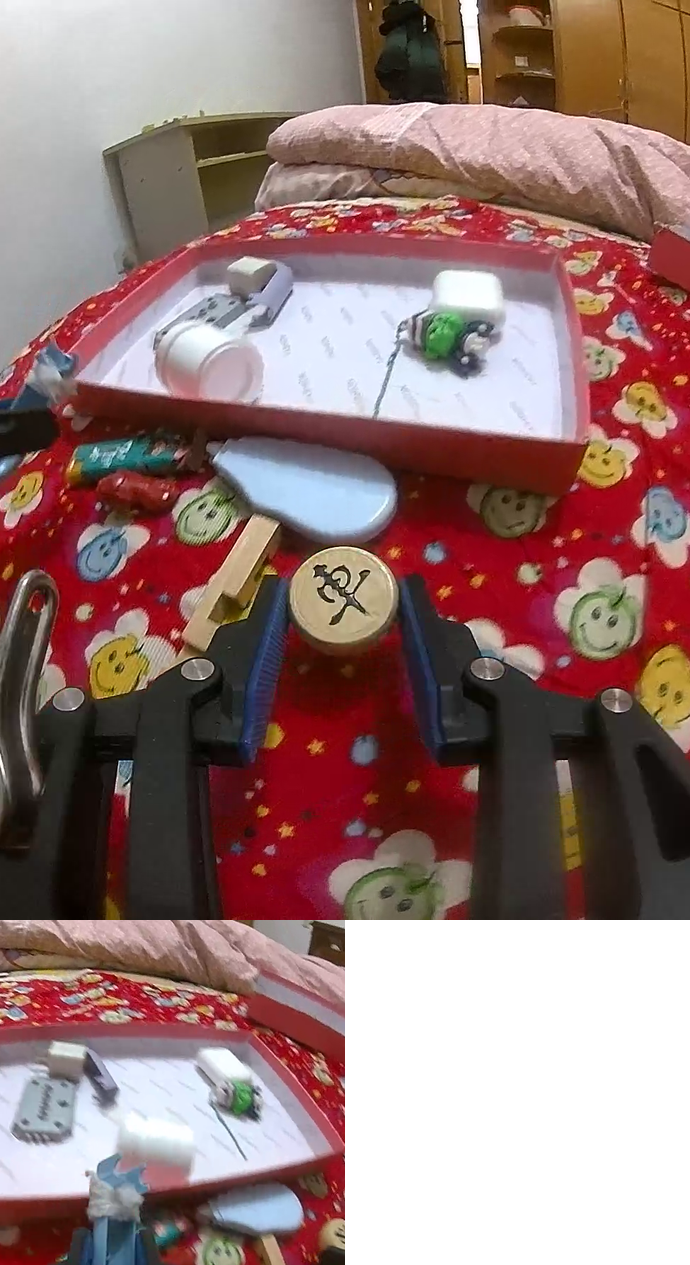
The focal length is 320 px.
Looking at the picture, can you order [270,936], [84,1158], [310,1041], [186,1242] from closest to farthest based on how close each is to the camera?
[186,1242] < [84,1158] < [310,1041] < [270,936]

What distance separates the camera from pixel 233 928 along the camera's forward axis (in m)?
0.869

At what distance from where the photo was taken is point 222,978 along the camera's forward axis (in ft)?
2.660

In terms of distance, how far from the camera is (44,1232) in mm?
155

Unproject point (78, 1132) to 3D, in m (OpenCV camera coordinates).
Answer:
(-0.066, 0.027, 0.217)

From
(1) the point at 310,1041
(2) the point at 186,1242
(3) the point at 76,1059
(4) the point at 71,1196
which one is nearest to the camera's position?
(4) the point at 71,1196

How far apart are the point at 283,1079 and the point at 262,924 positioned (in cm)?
312.0

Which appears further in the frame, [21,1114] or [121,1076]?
[121,1076]

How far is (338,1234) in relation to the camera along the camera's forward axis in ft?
0.563

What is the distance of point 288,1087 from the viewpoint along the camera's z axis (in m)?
0.314

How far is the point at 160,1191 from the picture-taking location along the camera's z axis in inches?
6.48

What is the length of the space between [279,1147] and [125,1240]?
196 millimetres

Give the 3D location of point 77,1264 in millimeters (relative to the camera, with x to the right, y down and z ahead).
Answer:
(-28, 52, 84)

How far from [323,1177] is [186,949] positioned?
697 millimetres

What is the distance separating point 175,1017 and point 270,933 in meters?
2.866

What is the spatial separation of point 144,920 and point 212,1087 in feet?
2.161

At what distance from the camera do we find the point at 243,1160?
0.241 m

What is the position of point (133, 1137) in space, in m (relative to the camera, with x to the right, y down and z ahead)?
(-0.021, 0.025, 0.175)

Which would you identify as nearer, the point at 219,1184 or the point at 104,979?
the point at 219,1184

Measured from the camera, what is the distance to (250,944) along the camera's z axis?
85.2 cm

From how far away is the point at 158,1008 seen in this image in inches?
19.43

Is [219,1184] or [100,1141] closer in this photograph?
[219,1184]

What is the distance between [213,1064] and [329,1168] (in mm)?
147
